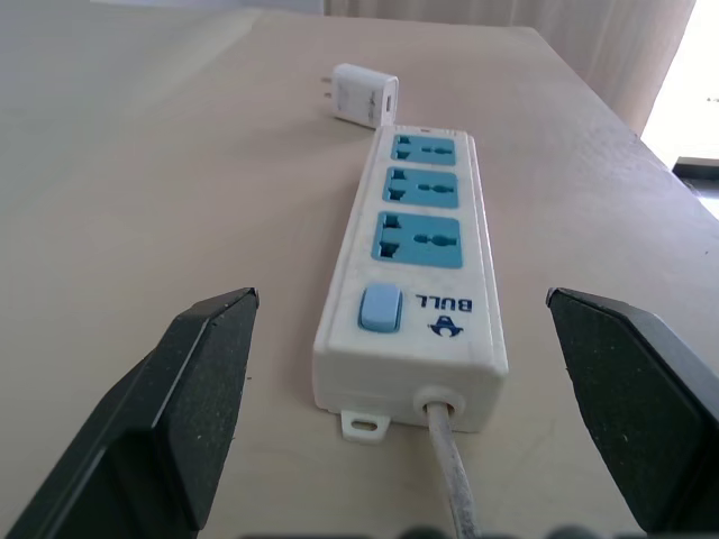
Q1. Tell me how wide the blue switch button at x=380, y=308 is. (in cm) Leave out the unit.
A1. 1.2

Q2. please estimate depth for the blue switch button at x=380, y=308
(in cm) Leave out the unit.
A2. 13.5

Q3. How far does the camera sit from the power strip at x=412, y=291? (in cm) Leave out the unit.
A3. 14.5

